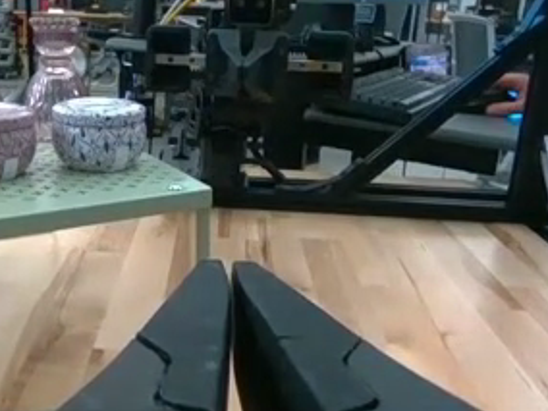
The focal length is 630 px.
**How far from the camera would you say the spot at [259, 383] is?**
0.085 meters

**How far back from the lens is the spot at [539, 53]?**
0.720 meters

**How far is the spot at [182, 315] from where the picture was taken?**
0.082 meters

